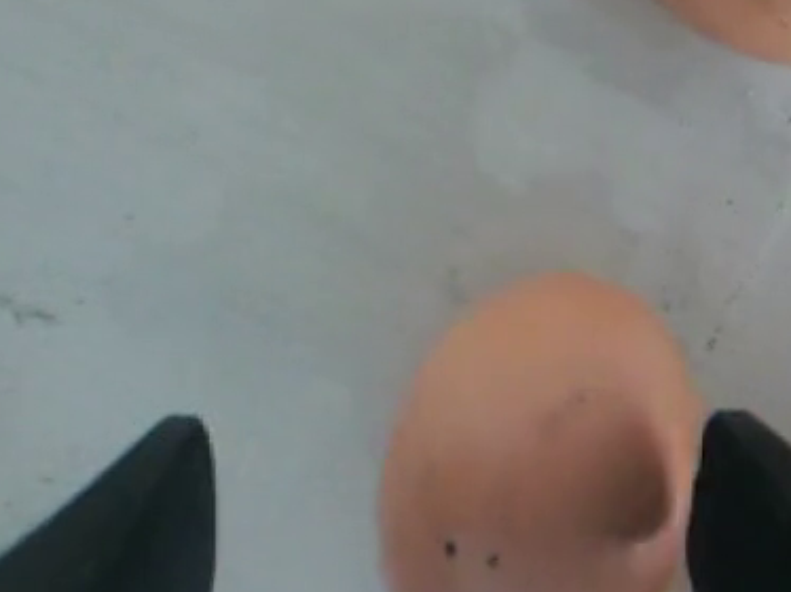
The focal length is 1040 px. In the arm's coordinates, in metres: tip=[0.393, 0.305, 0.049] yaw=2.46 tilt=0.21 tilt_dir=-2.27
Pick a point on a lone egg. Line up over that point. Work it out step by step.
Lone egg: pixel (527, 476)
Spot straight below the gripper: (465, 485)
Offset right in the image ≈ 0.007 m
Offset up in the image ≈ 0.003 m
Image right, in the arm's axes = (cos(yaw), sin(yaw)) = (cos(2.46), sin(2.46)) = (-0.777, 0.630)
Image up, in the arm's axes = (-sin(yaw), cos(yaw)) = (-0.630, -0.777)
Move = offset right × image right + offset up × image up = 0.007 × (-0.777, 0.630) + 0.003 × (-0.630, -0.777) = (-0.007, 0.002) m
Target = tip + move = (0.393, 0.305) + (-0.007, 0.002) = (0.386, 0.307) m
Distance to move = √((-0.007)² + 0.002²) = 0.007 m
Lined up before the move (within 0.02 m)? 0.007 < 0.02, so yes
